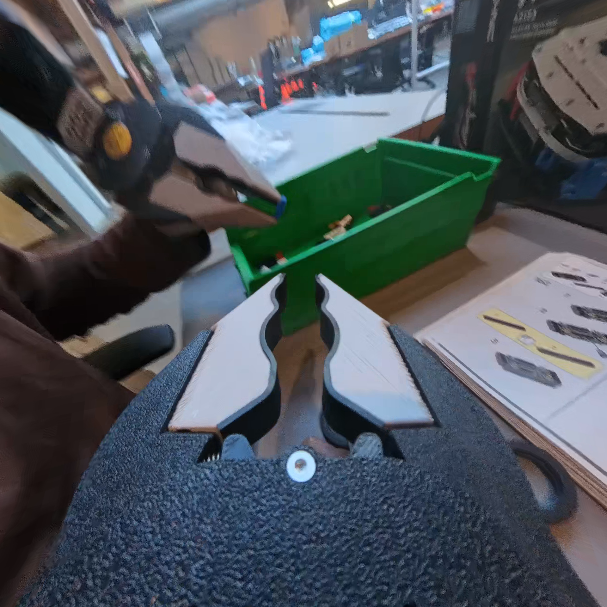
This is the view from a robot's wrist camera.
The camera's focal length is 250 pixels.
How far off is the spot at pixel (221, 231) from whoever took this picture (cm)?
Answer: 63.7 centimeters.
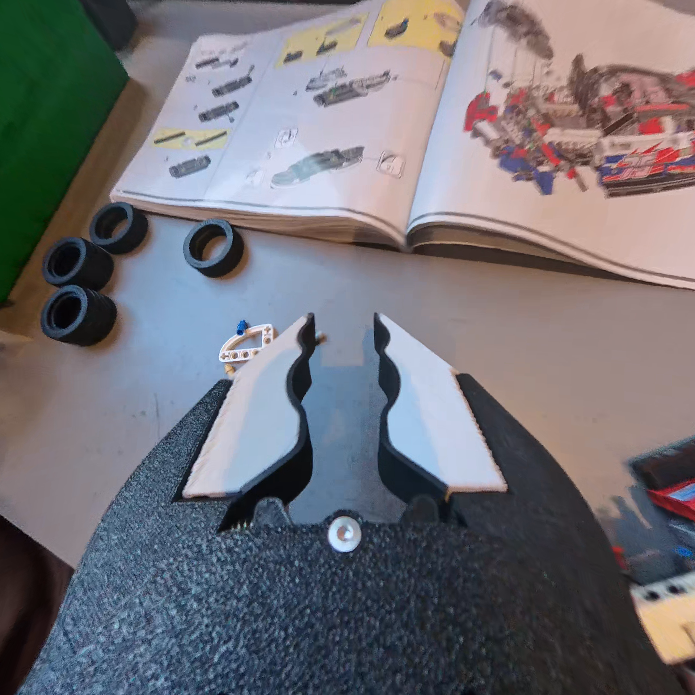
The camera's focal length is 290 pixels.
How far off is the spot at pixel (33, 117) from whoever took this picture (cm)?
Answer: 24.1 centimeters.
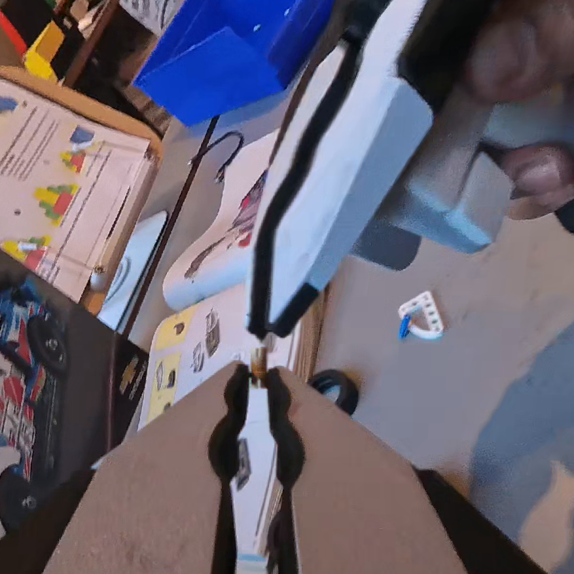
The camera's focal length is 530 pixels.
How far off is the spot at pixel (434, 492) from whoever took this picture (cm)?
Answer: 8.6 centimeters.
